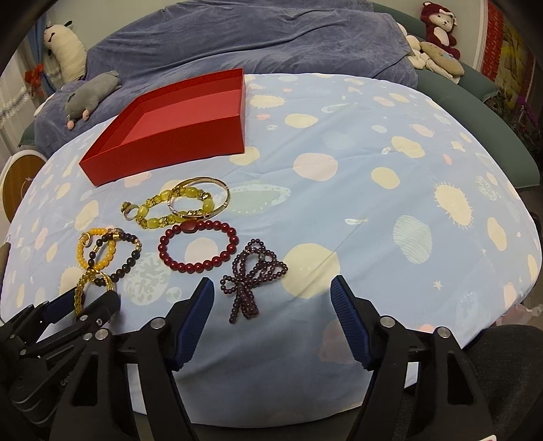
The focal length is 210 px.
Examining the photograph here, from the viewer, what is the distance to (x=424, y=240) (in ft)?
0.509

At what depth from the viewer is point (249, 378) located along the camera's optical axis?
0.110 metres

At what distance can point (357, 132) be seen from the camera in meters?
0.249

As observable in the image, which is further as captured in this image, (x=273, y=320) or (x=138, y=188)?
(x=138, y=188)

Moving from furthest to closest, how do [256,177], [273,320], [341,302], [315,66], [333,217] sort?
[315,66]
[256,177]
[333,217]
[273,320]
[341,302]

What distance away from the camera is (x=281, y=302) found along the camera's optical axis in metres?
0.138

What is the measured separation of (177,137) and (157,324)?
0.650 ft

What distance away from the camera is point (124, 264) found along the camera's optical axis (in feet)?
0.506

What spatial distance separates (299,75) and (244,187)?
39.8 centimetres

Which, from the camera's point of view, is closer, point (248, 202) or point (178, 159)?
point (248, 202)

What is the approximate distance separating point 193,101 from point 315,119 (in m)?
0.252

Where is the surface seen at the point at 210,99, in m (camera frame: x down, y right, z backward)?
(-0.251, -0.121, -0.341)

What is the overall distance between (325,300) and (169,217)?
15.2 centimetres

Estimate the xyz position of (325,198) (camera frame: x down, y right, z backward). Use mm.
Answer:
(-27, 49, -187)

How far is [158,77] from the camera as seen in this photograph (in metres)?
0.765

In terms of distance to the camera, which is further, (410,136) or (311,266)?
(410,136)

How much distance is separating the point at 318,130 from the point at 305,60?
2.517ft

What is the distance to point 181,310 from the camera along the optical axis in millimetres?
83

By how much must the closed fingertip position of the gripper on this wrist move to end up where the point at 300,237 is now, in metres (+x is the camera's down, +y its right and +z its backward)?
(-0.029, 0.021, -0.037)

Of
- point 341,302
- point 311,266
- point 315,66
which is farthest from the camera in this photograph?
point 315,66

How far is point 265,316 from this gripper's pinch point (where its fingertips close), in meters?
0.024

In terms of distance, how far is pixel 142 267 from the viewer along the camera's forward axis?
158 mm

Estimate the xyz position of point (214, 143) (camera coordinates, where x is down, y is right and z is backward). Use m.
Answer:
(-0.094, -0.065, -0.214)

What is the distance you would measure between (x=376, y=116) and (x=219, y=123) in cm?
25.4

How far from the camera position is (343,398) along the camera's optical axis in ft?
0.317

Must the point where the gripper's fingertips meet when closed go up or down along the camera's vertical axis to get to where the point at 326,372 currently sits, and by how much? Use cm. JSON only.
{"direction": "down", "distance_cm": 5.6}

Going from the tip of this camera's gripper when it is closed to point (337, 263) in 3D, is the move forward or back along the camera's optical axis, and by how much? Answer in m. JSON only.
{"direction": "forward", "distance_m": 0.022}
